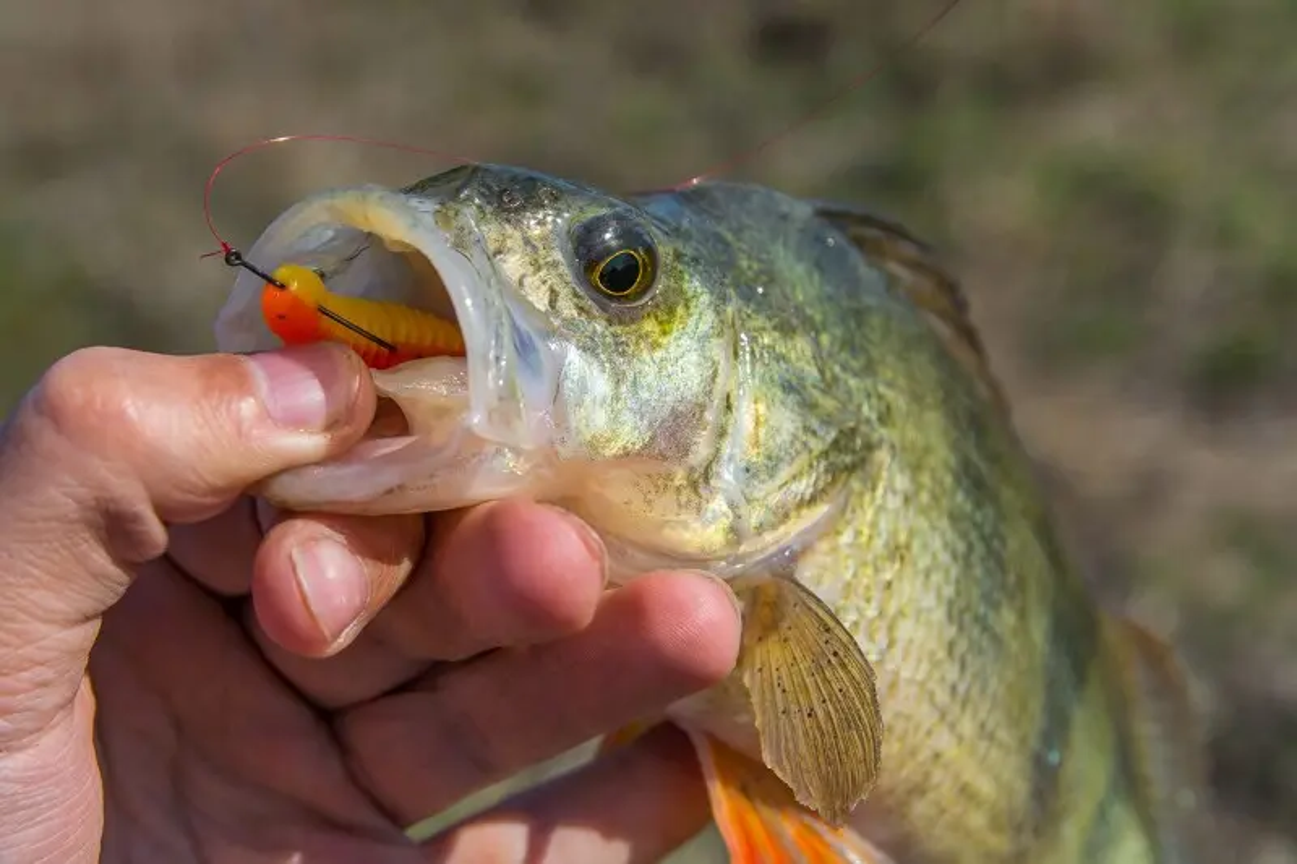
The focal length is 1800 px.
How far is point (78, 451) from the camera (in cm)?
24.0
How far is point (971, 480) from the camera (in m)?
0.325
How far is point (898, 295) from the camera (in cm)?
33.5
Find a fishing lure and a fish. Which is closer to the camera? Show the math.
Fishing lure: at (349, 318), depth ~ 25.1 cm
Fish: at (775, 496), depth ~ 29.3 cm
Comparison: 25.1 < 29.3
Closer to the camera: fishing lure
